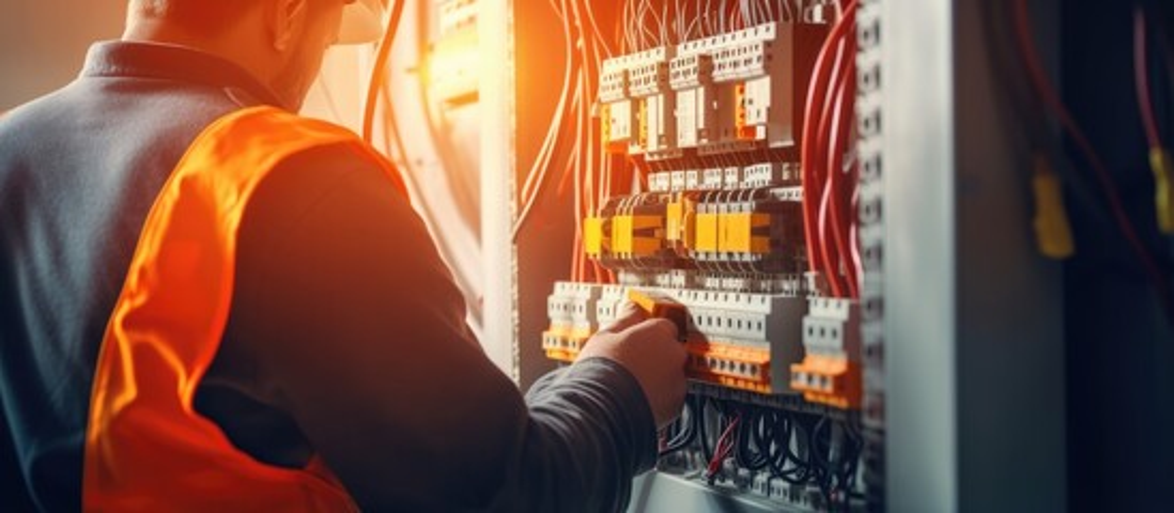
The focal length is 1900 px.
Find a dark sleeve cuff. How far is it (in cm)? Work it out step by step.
Position in the image: (621, 402)
Edge pixels: (567, 366), (655, 439)
Size in pixels = √((655 - 567)² + (439 - 366)²) = 114 px
Physical size ≈ 11.0 cm
Depth = focal length · physical size / size in pixels = 1900 · 11.0 / 114 = 183.3 cm
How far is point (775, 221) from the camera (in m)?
1.94
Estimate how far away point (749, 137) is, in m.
2.00
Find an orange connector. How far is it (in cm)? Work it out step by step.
Position in the image: (828, 381)
Edge pixels: (792, 370), (862, 392)
Size in pixels = √((862 - 792)² + (392 - 370)²) = 73 px
Physical size ≈ 6.8 cm
Depth = focal length · physical size / size in pixels = 1900 · 6.8 / 73 = 177.0 cm
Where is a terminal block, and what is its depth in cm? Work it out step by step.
Position in the image: (708, 330)
Edge pixels: (548, 308), (802, 349)
Size in pixels = √((802 - 548)² + (349 - 308)²) = 257 px
Physical size ≈ 25.9 cm
Depth = focal length · physical size / size in pixels = 1900 · 25.9 / 257 = 191.5 cm
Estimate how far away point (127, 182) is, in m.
1.71
